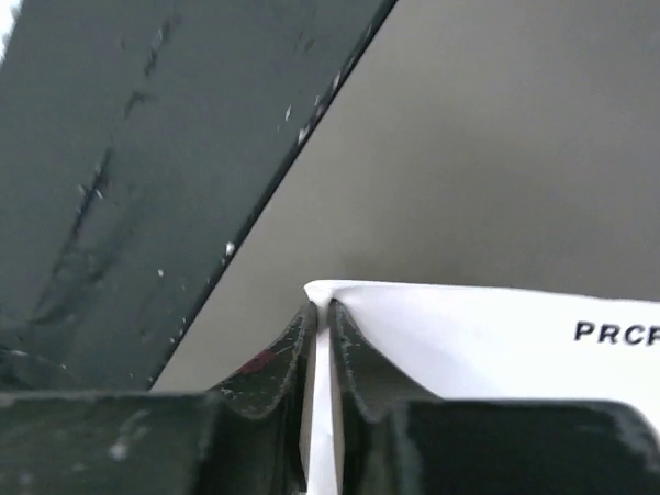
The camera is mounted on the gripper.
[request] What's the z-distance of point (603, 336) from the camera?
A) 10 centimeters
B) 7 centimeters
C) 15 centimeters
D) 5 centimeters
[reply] C)
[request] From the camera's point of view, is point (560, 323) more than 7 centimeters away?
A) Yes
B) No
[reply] A)
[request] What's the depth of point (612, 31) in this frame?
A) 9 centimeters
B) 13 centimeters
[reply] B)
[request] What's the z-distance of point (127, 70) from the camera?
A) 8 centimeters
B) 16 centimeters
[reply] B)
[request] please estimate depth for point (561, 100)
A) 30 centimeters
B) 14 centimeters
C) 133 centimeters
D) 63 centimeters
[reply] B)
